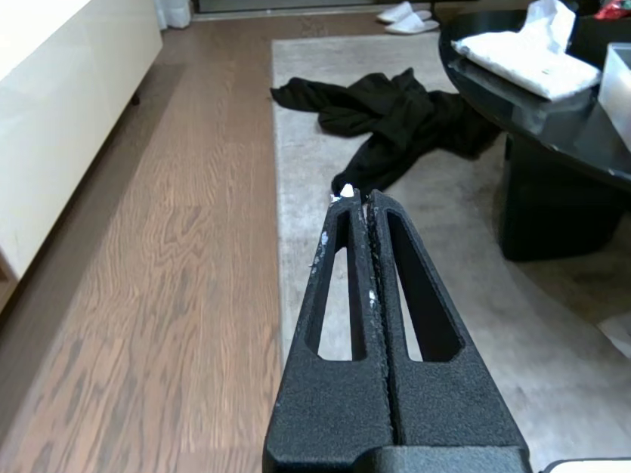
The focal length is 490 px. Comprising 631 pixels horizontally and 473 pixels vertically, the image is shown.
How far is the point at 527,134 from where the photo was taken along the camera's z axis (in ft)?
2.11

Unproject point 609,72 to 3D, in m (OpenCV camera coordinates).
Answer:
(0.395, -0.222, 0.650)

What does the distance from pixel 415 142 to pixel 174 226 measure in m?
0.67

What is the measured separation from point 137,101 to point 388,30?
1069 mm

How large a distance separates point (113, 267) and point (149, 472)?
0.47 meters

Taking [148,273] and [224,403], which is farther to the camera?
[148,273]

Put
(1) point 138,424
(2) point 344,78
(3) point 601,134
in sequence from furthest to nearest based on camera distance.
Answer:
(2) point 344,78
(1) point 138,424
(3) point 601,134

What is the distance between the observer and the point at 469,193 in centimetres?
121.1

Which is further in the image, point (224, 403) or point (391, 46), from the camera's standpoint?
point (391, 46)

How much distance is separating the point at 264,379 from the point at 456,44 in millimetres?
658

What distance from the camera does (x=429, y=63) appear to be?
1800 mm

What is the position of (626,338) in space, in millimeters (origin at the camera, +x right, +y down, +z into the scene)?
(563, 185, 880)

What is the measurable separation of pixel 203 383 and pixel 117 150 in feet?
2.76

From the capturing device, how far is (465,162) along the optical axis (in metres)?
1.30

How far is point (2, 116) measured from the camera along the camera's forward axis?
0.85m

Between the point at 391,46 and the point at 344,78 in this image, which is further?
the point at 391,46

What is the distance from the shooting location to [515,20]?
0.92 m

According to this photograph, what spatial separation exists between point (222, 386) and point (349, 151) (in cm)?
77.0

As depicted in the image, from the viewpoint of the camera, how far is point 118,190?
1.27 meters

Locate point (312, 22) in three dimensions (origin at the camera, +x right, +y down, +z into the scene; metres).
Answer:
(-0.014, -0.947, 2.153)

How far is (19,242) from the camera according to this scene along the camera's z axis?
90.0 cm

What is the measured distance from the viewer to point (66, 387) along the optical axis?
852 millimetres

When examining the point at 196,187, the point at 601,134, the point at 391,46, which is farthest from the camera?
the point at 391,46
